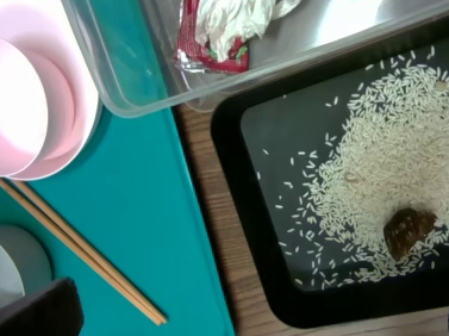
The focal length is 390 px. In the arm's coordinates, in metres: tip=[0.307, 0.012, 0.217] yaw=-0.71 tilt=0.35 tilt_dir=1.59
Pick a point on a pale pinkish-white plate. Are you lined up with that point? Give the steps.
Pale pinkish-white plate: pixel (8, 6)
Where the gripper would land: (331, 155)
Error right in the image ≈ -0.304 m
Error up in the image ≈ 0.128 m
Image right, in the arm's axes = (cos(yaw), sin(yaw)) = (cos(-0.71), sin(-0.71)) = (0.758, -0.652)
Image up, in the arm's axes = (-sin(yaw), cos(yaw)) = (0.652, 0.758)
Move = error right × image right + error up × image up = -0.304 × (0.758, -0.652) + 0.128 × (0.652, 0.758) = (-0.147, 0.295) m
Goal = tip + move = (0.307, 0.012) + (-0.147, 0.295) = (0.160, 0.307) m
Length of the move = √((-0.147)² + 0.295²) = 0.330 m
Lined up (within 0.02 m)? 0.330 ≥ 0.02, so no
